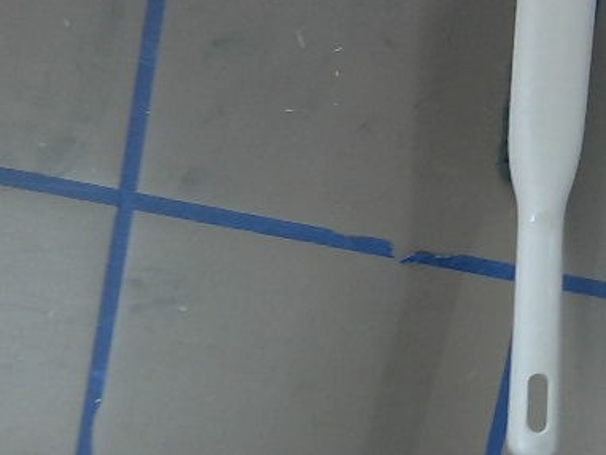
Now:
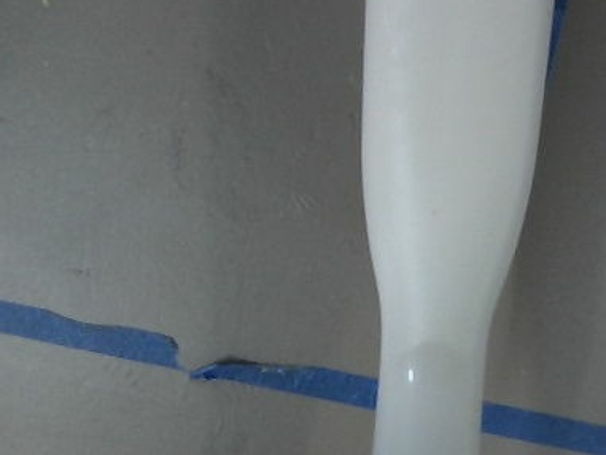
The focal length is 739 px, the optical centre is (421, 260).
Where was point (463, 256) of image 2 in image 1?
[554, 179]
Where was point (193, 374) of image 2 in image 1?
[400, 260]
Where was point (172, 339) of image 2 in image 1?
[390, 242]
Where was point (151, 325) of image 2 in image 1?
[381, 235]
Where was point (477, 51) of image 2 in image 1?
[559, 95]
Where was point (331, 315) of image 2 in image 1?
[472, 228]
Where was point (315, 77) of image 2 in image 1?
[466, 109]
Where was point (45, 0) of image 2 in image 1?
[336, 74]
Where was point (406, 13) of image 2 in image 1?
[530, 80]
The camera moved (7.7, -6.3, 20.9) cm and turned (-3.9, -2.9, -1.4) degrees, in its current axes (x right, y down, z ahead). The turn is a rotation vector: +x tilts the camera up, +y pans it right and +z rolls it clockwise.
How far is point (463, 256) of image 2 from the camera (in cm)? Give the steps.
Match in image 1: (554, 179)
Lens distortion: small
Corrected for the turn = (554, 179) rotated by (3.9, 2.9, 1.4) degrees = (597, 130)
Shift in x = 597 - 463 = 134 px
Pixels from centre = 597 - 421 = 176 px
Depth = (focal length * move right - pixels from centre * move ahead) / shift = (739 * 7.7 - 176 * 20.9) / 134 = (5690.3 - 3678.4) / 134 = 2011.9 / 134 = 15.0 cm
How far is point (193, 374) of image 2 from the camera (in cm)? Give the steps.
Match in image 1: (400, 260)
Lens distortion: small
Corrected for the turn = (400, 260) rotated by (3.9, 2.9, 1.4) degrees = (438, 210)
Shift in x = 438 - 193 = 245 px
Pixels from centre = 438 - 421 = 17 px
Depth = (focal length * move right - pixels from centre * move ahead) / shift = (739 * 7.7 - 17 * 20.9) / 245 = (5690.3 - 355.3) / 245 = 5335 / 245 = 21.8 cm
